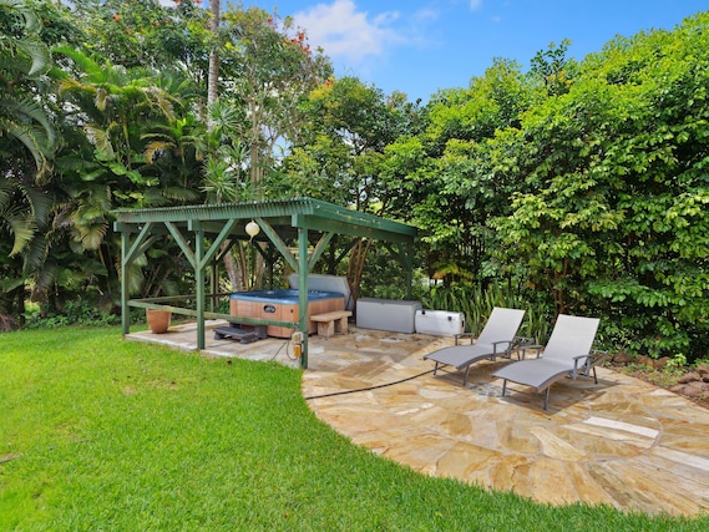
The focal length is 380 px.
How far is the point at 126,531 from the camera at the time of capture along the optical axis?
2606 mm

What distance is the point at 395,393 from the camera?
5077 mm

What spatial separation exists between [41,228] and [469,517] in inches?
463

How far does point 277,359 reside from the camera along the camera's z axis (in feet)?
22.1

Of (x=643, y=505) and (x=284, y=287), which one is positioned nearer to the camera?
(x=643, y=505)

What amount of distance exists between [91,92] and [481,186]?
10.0 m

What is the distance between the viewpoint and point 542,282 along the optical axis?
7.87m

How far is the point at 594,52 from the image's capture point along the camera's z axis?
340 inches

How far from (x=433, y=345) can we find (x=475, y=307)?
1801mm

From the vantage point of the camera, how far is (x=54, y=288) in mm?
10878

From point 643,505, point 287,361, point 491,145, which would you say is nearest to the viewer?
point 643,505

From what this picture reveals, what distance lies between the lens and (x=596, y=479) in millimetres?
3015

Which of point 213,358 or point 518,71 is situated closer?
point 213,358

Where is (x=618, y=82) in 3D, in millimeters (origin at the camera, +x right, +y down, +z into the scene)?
(5441, -3768, 7542)

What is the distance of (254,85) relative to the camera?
544 inches

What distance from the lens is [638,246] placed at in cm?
660

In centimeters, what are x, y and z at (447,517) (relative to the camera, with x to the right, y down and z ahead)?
(65, 174, 260)

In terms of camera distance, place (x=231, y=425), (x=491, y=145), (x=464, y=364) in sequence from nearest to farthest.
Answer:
(x=231, y=425), (x=464, y=364), (x=491, y=145)

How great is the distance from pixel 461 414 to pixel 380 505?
1.93 m

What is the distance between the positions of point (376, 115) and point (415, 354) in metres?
8.47

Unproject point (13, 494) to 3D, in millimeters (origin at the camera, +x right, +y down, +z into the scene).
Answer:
(-2643, 1770, 3065)

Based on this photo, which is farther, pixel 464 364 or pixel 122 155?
pixel 122 155

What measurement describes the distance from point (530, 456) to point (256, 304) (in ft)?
21.7
